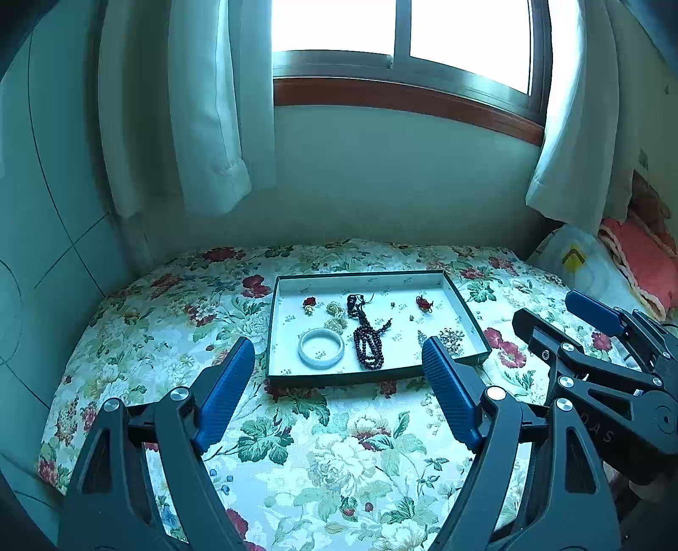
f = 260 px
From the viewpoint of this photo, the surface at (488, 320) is 436 mm away.
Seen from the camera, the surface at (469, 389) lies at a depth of 80 mm.
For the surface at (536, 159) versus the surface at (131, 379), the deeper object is the surface at (536, 159).
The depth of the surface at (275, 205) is 650 mm.
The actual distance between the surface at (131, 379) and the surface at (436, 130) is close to 843 mm.
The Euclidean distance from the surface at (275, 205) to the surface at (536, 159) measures 838 mm.
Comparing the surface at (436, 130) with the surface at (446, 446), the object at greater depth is the surface at (436, 130).
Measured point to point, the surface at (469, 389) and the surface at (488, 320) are 433 mm apart.
